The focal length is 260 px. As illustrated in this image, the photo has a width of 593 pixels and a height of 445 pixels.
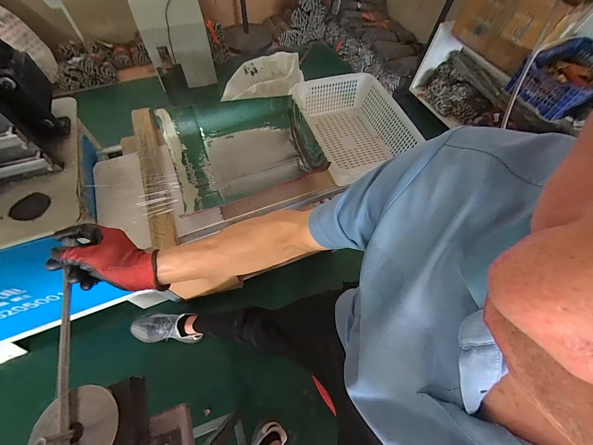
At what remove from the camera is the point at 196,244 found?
1.298ft

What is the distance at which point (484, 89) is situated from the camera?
1.32 m

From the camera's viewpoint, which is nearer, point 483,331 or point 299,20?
point 483,331

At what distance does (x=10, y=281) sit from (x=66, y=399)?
21.84 inches

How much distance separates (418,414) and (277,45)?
7.052 feet

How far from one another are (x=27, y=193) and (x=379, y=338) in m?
0.76

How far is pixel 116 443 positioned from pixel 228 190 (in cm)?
53.8

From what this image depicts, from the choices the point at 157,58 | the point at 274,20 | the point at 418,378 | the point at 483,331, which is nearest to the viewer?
the point at 483,331

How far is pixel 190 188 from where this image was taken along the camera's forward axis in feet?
2.33

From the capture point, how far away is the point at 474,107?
1375 millimetres

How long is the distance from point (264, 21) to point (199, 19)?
0.64 metres

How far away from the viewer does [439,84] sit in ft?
4.55

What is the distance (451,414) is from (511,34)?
1.40 m

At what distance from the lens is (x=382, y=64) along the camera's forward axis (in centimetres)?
145.8

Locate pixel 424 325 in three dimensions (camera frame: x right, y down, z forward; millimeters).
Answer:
(125, 100, 249)

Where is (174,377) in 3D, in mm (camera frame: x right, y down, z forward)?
(-448, 566, 939)

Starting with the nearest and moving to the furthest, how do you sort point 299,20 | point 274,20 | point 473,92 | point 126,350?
point 126,350, point 473,92, point 299,20, point 274,20

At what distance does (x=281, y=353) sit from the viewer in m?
0.68

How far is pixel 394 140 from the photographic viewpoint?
2.558 feet

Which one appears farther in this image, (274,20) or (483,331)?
(274,20)

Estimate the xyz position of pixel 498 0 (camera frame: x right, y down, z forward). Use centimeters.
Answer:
(81.4, -89.7, 103.2)

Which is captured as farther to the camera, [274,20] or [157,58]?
[274,20]

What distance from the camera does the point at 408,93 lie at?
1519 millimetres
